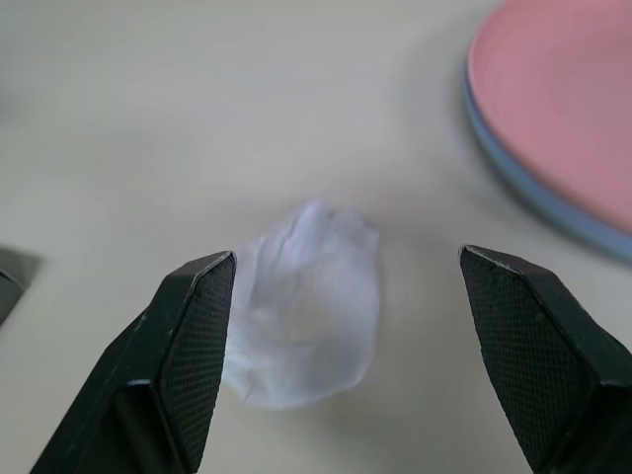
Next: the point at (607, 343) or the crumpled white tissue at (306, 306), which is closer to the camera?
point at (607, 343)
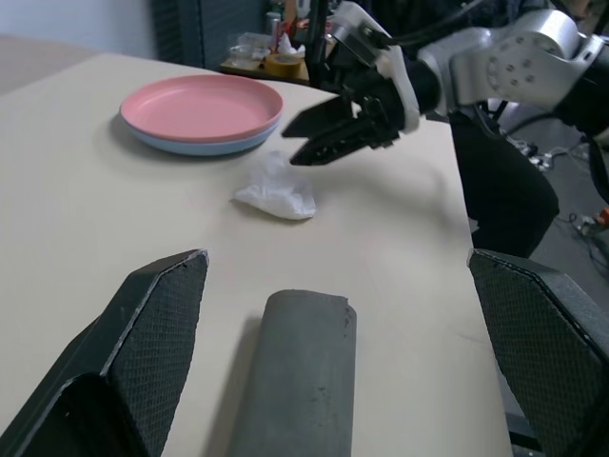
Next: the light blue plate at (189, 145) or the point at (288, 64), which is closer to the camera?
light blue plate at (189, 145)
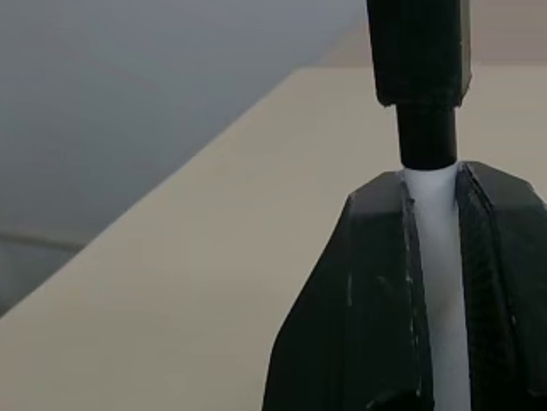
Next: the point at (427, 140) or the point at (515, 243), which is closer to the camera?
point at (515, 243)
